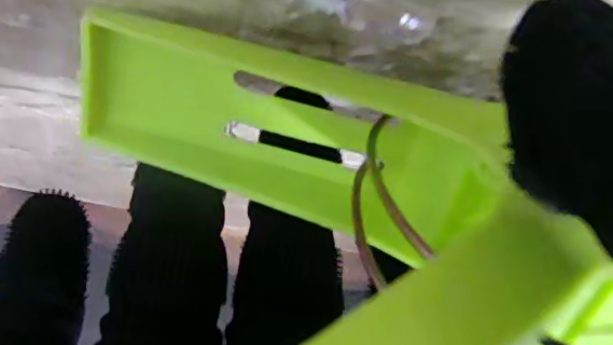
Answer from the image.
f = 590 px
farther from camera (the spot at (x=372, y=8) vs the spot at (x=27, y=105)) ... the spot at (x=27, y=105)
the spot at (x=28, y=105)-the spot at (x=423, y=66) closer to camera ... the spot at (x=423, y=66)
the spot at (x=203, y=37)–the spot at (x=27, y=105) distance ... 10.9 cm
the spot at (x=94, y=28) depth value ... 11.2 cm
the spot at (x=372, y=8)–the spot at (x=423, y=66) distance ... 2.6 cm
depth reading for the spot at (x=203, y=37) ... 10.8 cm
lens-to-spot at (x=478, y=9) distance ... 9.9 cm
